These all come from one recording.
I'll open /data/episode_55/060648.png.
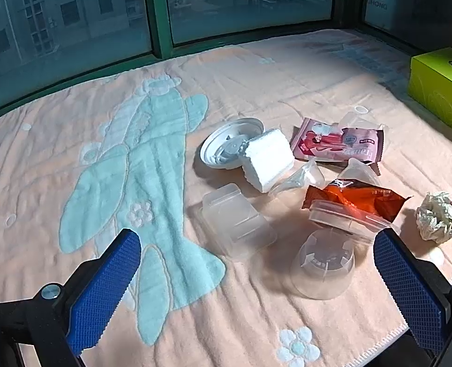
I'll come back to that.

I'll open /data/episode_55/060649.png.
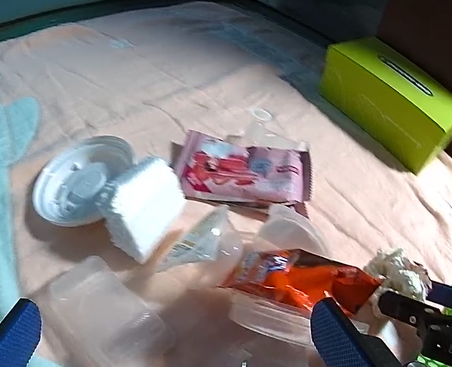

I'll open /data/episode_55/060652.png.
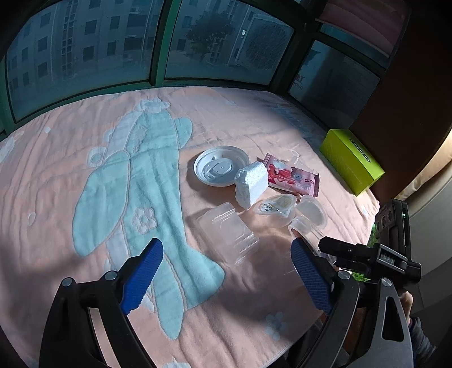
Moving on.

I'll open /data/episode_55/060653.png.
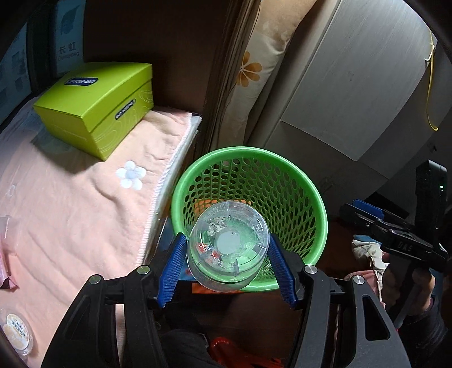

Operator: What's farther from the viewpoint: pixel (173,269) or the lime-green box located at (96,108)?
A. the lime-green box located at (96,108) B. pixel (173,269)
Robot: A. the lime-green box located at (96,108)
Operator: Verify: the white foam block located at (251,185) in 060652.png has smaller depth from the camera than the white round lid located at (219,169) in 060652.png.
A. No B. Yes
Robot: B. Yes
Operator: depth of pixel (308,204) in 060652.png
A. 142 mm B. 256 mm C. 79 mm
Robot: B. 256 mm
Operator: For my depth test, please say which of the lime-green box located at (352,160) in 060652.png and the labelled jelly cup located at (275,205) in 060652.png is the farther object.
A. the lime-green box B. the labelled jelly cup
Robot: A. the lime-green box
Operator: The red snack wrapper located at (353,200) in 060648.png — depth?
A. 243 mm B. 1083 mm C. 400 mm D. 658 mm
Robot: A. 243 mm
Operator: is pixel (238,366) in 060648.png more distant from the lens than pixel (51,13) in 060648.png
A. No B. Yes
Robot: A. No
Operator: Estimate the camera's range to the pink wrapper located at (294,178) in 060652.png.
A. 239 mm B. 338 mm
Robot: B. 338 mm
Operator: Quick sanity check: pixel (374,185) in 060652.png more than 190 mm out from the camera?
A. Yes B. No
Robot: A. Yes
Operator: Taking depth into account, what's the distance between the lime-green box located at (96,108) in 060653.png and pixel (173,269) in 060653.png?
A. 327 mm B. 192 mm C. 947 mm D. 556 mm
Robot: B. 192 mm
